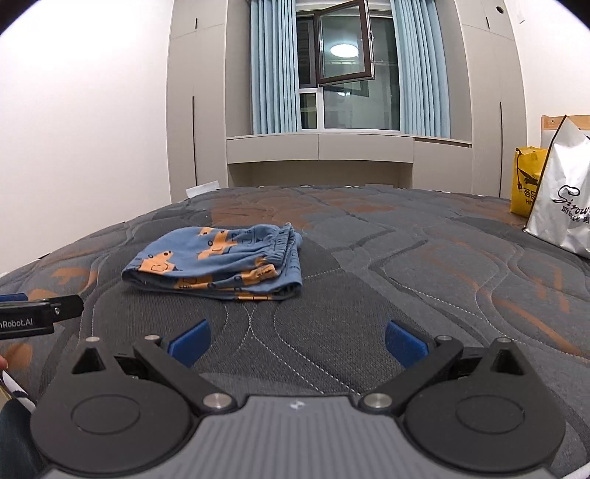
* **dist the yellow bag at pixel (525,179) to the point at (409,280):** 67.1 centimetres.
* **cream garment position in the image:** Not visible.
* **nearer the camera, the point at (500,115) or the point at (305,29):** The point at (500,115).
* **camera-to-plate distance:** Can't see any plate.
